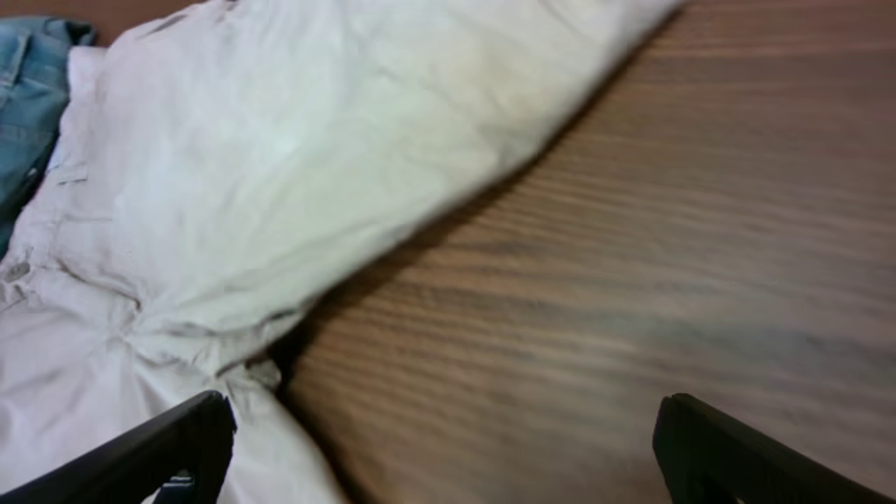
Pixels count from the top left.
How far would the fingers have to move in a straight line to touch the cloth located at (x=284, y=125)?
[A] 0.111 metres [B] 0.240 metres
[B] 0.240 metres
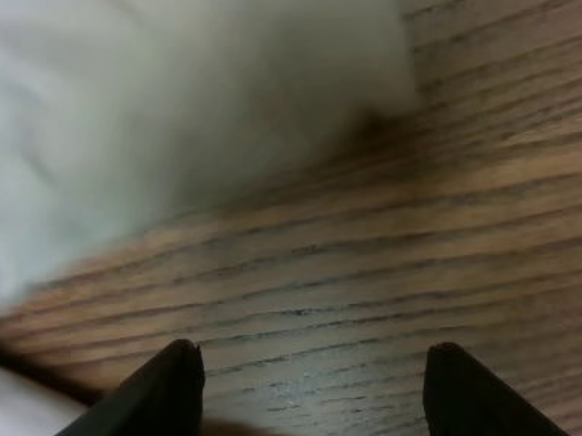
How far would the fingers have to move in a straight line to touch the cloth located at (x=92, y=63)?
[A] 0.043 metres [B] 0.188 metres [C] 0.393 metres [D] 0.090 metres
[D] 0.090 metres
